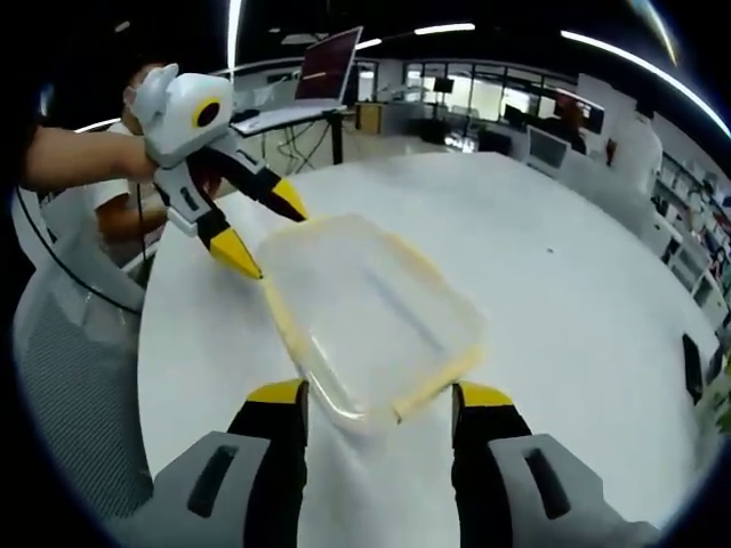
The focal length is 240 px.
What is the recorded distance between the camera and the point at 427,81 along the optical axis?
3706 mm

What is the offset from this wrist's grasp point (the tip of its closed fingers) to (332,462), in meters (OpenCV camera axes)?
(-0.041, 0.072, 0.002)

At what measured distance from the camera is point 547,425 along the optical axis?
0.451ft

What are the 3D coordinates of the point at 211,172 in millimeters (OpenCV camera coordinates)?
(-157, -100, 176)

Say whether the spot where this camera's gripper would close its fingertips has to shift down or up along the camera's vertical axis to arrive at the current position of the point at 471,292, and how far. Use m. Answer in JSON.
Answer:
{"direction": "up", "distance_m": 0.039}

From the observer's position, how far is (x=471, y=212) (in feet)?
1.271

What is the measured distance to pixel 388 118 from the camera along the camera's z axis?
3.936m

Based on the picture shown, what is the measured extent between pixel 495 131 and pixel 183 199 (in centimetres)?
472.7

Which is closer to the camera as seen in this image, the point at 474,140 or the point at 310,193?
the point at 310,193

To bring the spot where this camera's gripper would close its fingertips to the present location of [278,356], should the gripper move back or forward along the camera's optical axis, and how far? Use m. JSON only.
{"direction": "forward", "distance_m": 0.062}

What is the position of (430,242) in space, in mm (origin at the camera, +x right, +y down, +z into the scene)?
(72, -47, 315)

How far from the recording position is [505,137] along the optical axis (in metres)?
3.212

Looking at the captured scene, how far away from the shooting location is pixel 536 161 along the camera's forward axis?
1593 millimetres

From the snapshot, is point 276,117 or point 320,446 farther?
point 276,117

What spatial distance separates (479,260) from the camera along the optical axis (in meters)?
0.290

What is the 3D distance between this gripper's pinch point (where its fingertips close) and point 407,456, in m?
0.070

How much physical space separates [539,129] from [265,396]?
2338 millimetres

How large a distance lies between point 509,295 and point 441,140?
4.703 m

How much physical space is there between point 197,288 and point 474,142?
185.45 inches

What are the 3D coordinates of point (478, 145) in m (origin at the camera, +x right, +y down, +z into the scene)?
(1.842, -2.397, 3.632)

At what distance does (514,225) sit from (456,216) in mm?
111

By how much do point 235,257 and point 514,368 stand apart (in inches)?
9.78

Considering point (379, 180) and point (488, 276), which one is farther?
point (379, 180)

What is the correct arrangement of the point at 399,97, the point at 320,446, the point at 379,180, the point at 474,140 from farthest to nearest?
the point at 399,97 > the point at 474,140 > the point at 379,180 > the point at 320,446

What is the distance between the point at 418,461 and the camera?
0.131m

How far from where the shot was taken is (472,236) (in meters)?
0.330

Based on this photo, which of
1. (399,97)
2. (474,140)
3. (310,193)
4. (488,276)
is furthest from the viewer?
(399,97)
